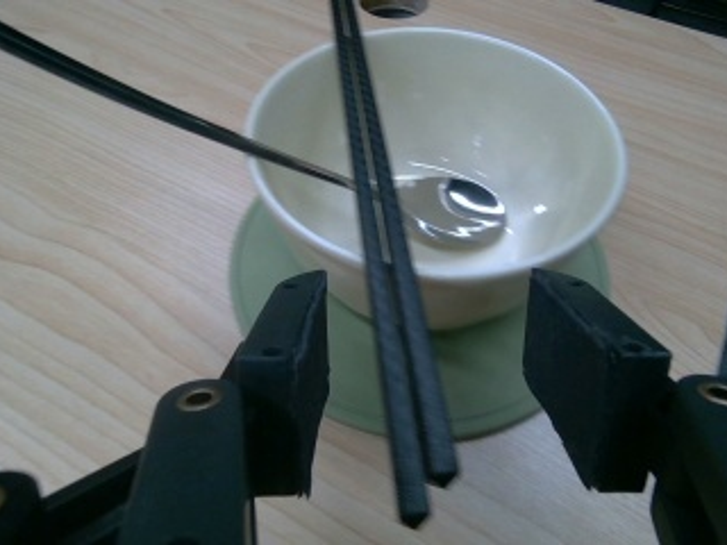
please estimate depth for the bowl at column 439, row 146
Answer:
21 centimetres
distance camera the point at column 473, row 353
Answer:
19 centimetres
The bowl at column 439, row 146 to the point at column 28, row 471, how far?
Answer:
20 centimetres
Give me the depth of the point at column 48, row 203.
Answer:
24 centimetres
